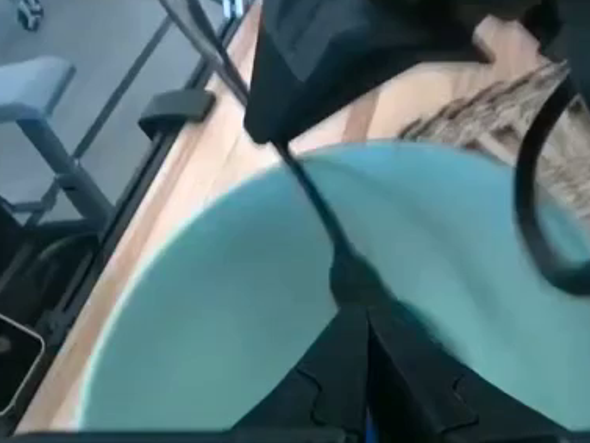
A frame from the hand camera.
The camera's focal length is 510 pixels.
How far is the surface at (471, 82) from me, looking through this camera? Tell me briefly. About 27.1 cm from the camera.
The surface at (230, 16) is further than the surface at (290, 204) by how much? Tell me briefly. Approximately 25.5 cm.
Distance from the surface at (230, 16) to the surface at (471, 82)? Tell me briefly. ~23.7 cm
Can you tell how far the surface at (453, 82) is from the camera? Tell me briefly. Depth: 27.8 cm.
